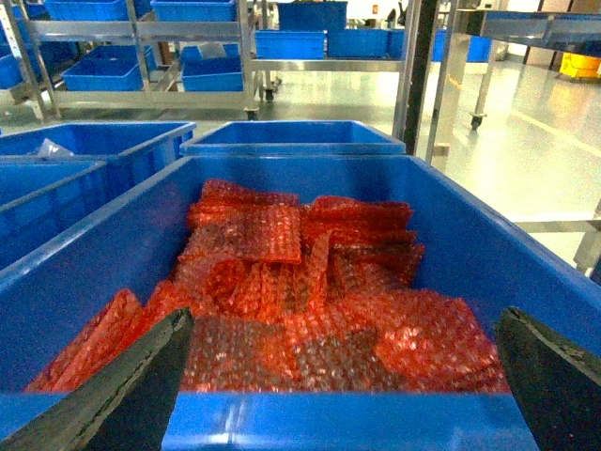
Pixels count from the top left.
Which has the larger distance to the camera, the surface at 234,375 or the surface at 206,245?
the surface at 206,245
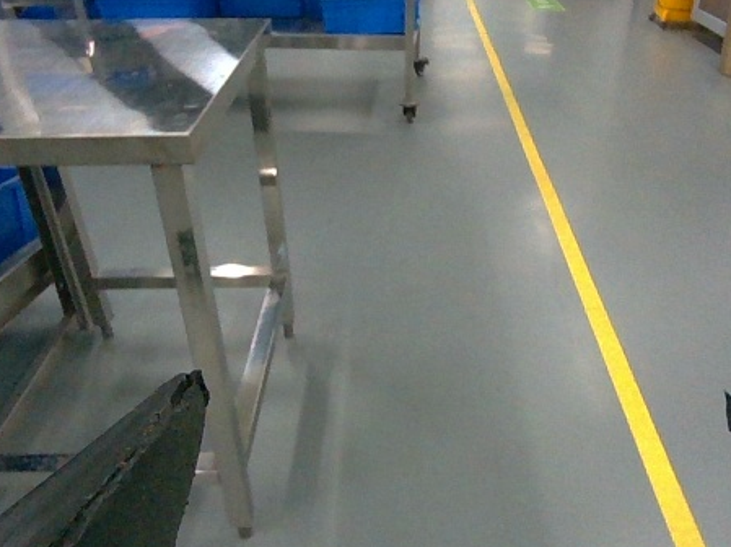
Which has the larger distance to the camera, the surface at 305,388 or the surface at 313,495?
the surface at 305,388
